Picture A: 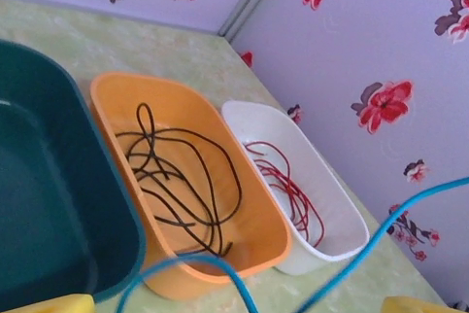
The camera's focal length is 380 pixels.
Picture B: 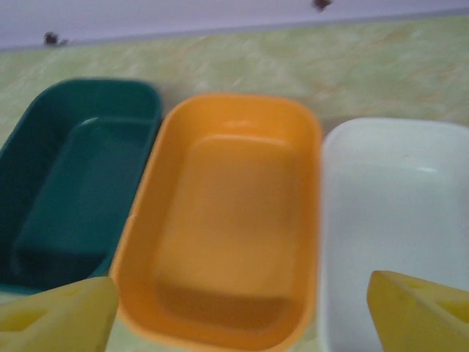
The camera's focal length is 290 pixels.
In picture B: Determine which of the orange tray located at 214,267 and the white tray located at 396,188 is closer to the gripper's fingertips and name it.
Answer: orange tray
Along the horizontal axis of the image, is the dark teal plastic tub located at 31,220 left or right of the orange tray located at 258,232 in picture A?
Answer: left
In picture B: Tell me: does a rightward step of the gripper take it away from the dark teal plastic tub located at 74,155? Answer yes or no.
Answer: yes
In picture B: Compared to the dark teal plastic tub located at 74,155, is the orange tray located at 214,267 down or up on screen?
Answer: down
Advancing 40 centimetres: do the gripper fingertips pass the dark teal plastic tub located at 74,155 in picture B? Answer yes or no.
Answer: yes
